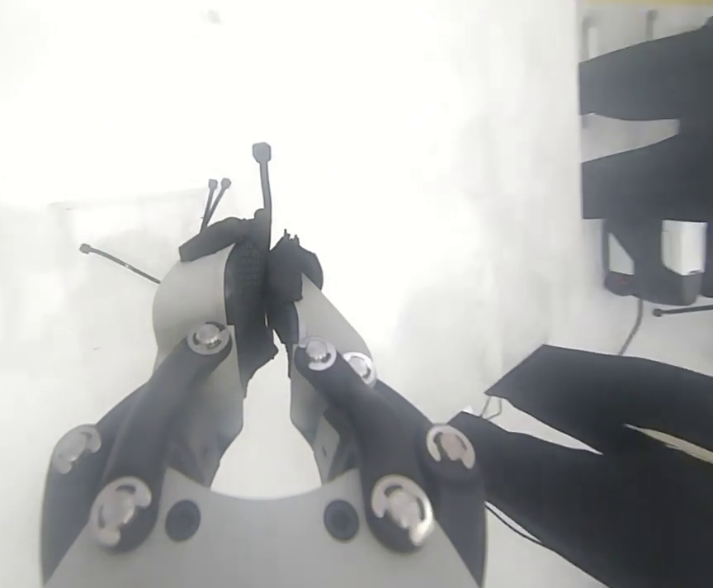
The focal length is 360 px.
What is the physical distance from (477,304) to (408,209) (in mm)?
158

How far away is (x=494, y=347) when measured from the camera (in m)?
0.499

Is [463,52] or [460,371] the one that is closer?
[463,52]

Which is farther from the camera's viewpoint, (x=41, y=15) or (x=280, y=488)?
(x=280, y=488)

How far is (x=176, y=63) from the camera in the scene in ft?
0.649

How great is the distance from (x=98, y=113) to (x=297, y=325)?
185 millimetres

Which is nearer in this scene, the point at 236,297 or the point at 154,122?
the point at 236,297

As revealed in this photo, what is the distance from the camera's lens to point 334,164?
294 mm

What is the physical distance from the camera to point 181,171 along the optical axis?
0.695 ft

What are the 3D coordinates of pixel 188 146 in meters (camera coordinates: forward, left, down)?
(0.212, 0.109, -0.096)

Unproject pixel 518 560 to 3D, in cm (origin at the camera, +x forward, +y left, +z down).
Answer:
(236.3, -79.3, 138.4)

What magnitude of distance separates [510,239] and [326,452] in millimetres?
445

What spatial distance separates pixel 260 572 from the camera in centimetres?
5.4

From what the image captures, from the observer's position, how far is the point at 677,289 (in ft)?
7.152

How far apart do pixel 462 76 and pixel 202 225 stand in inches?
12.07

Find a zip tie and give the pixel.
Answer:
[264, 180]

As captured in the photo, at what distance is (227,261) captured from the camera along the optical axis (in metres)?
0.103

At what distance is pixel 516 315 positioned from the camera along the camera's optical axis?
52.0cm
